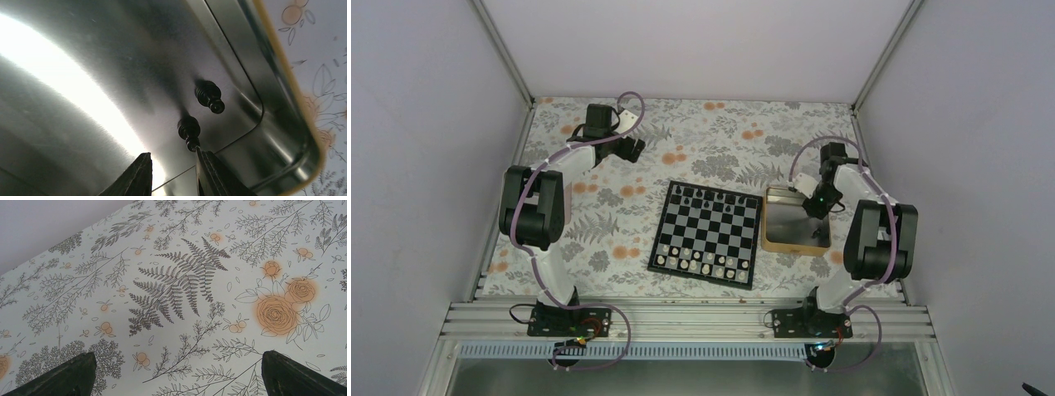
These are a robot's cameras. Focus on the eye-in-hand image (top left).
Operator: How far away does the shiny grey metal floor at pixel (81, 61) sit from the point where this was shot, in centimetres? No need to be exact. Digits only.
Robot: 10
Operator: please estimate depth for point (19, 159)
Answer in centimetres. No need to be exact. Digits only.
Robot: 13
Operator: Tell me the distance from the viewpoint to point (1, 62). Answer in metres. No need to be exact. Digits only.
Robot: 0.10
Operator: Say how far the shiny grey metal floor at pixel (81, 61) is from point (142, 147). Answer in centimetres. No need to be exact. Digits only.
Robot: 7
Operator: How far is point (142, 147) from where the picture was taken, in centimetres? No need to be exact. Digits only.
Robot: 13
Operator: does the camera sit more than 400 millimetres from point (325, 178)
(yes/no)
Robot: No
